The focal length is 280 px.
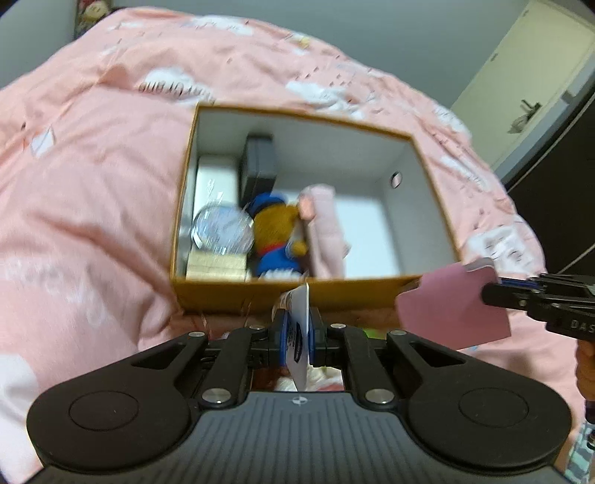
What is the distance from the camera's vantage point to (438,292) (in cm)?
22.6

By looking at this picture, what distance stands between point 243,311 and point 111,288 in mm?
136

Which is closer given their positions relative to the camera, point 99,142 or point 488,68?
point 99,142

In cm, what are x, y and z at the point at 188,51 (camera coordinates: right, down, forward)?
(-22.0, -39.1, 41.6)

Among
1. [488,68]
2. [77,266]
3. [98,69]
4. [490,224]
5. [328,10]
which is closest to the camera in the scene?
[77,266]

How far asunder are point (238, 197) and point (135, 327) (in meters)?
0.205

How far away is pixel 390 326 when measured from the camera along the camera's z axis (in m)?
0.347

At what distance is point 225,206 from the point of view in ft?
1.031

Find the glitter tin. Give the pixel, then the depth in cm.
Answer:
[219, 229], 29.7 cm

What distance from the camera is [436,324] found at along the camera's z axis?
0.233 m

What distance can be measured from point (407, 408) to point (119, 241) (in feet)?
0.746

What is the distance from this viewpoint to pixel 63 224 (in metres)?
0.150

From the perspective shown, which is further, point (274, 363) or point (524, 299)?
point (524, 299)

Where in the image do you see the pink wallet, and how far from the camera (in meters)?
(452, 307), 0.220 meters

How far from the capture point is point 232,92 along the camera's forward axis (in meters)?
0.481

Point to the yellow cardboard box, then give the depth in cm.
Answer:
[231,294], 22.8 cm

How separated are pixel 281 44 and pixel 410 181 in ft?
2.682

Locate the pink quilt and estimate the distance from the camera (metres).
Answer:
(93, 186), 0.186 metres

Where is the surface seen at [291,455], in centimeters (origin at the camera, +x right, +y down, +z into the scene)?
(-0.2, 3.9, 4.2)

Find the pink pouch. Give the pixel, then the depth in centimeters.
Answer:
(325, 231), 28.5 centimeters

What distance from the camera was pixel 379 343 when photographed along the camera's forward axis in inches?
3.69

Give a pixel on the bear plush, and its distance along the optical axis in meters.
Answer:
(277, 238), 0.292 meters

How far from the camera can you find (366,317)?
0.339 metres
